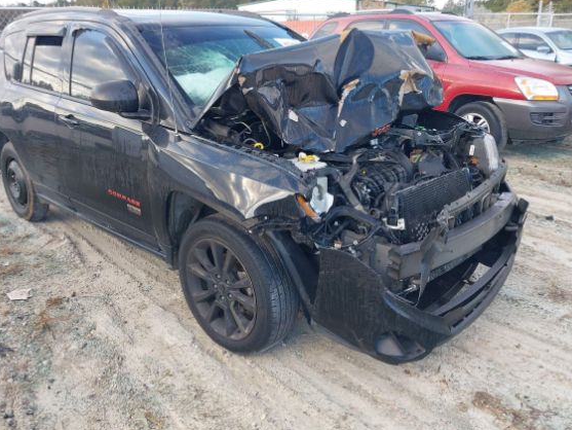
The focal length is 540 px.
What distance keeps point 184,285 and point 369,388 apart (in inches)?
50.8

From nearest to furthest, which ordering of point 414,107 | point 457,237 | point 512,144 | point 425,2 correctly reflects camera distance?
1. point 457,237
2. point 414,107
3. point 512,144
4. point 425,2

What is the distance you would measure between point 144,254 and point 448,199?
8.77ft

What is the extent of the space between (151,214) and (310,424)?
1.65 m

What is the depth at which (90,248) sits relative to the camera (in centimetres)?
477

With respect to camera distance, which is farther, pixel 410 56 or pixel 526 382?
pixel 410 56

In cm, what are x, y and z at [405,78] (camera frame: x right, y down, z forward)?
(75, -86, 341)

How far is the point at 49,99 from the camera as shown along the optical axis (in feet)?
13.9

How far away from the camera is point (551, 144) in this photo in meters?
8.00

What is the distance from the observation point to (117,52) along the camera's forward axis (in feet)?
11.8

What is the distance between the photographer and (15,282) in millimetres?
4202

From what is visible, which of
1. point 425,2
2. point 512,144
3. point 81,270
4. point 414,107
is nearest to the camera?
point 414,107

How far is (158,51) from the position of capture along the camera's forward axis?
139 inches

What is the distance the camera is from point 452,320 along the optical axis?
277 cm

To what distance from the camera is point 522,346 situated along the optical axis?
129 inches

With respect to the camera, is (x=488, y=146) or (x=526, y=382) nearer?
(x=526, y=382)

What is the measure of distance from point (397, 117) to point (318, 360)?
1689mm

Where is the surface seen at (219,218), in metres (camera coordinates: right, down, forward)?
(-0.38, 0.02, 3.08)

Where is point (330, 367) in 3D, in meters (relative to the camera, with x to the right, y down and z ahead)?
(0.25, 0.88, 3.14)

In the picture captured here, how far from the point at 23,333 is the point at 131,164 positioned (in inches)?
51.6

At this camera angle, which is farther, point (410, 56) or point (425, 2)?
point (425, 2)

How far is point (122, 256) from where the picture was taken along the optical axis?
4.59 m

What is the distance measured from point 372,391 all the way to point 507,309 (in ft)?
4.24
